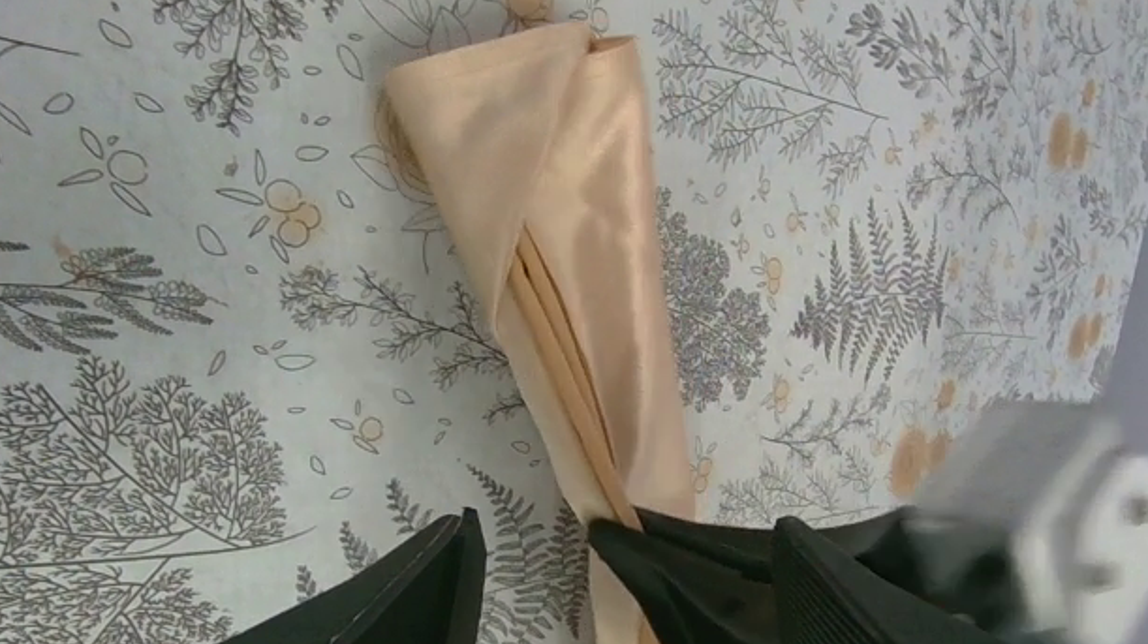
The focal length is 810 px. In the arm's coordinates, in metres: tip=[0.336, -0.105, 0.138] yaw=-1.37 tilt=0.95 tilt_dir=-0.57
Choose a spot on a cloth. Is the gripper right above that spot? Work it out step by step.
Cloth: at (173, 383)
Spot straight below the gripper: (325, 408)
Offset right in the picture ~ -0.039 m
Offset up in the picture ~ 0.013 m
Picture right, in the arm's axes = (cos(yaw), sin(yaw)) = (cos(-1.37), sin(-1.37)) = (0.199, -0.980)
Picture up, in the arm's axes = (-sin(yaw), cos(yaw)) = (0.980, 0.199)
Move = offset right * picture right + offset up * picture up = -0.039 * (0.199, -0.980) + 0.013 * (0.980, 0.199) = (0.005, 0.041) m
Target = tip + move = (0.336, -0.105) + (0.005, 0.041) = (0.341, -0.064) m
Distance to move = sqrt(0.005**2 + 0.041**2) = 0.041 m
Lined up (within 0.02 m)? 0.041 >= 0.02, so no
